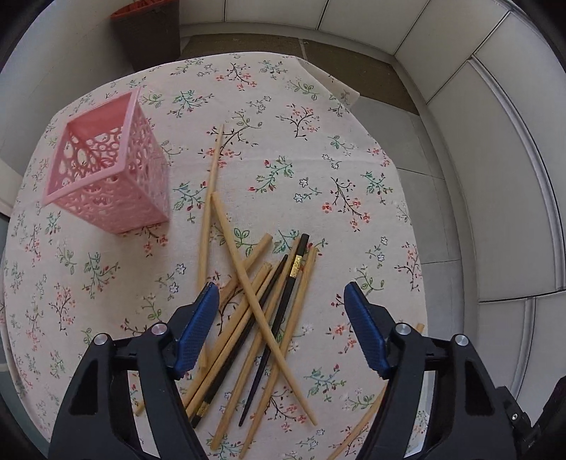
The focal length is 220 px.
- depth from camera for the pink basket near [105, 176]
In cm, please. Digits only.
= 8.5
- What distance separates the spot at pixel [290, 158] from the camera (cm)? Digits only.
= 22.1
- What distance is the spot at pixel [130, 379] from the camera at (cm)? Digits only.
= 13.5
